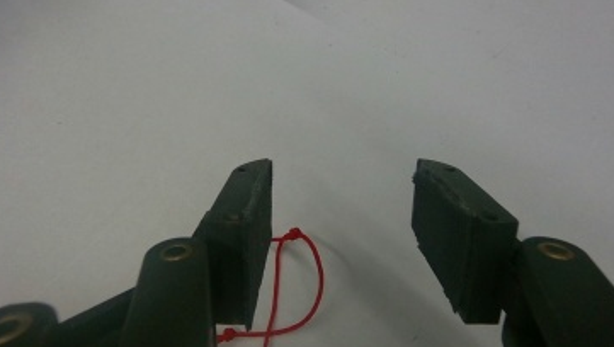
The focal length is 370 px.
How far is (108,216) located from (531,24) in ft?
0.712

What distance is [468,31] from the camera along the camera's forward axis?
179mm

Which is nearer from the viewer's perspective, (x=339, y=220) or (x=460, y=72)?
(x=339, y=220)

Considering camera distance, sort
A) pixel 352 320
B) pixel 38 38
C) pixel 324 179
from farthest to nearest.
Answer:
1. pixel 38 38
2. pixel 324 179
3. pixel 352 320

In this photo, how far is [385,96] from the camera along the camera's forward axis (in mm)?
170

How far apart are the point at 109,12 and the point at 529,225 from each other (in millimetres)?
247

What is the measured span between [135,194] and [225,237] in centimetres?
11.3

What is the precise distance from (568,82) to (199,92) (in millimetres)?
171

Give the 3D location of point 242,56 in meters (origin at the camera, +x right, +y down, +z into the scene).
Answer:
(-0.033, -0.061, 0.191)

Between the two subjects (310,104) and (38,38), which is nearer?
(310,104)

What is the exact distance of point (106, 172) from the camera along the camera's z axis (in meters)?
0.173

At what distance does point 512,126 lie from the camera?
156 millimetres

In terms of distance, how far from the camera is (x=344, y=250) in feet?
0.472

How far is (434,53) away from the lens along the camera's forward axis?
0.176 metres

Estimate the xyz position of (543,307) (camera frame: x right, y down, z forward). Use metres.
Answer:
(0.036, 0.020, 0.056)

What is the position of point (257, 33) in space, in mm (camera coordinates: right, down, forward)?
(-26, -75, 196)

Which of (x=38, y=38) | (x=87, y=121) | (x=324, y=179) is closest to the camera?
(x=324, y=179)

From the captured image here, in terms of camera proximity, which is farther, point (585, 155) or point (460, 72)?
point (460, 72)

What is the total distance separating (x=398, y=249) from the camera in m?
0.141

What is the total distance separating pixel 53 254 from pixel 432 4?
215 millimetres

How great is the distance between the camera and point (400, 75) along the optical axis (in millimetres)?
174

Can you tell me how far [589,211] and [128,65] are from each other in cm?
22.5

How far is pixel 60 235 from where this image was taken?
0.163 m
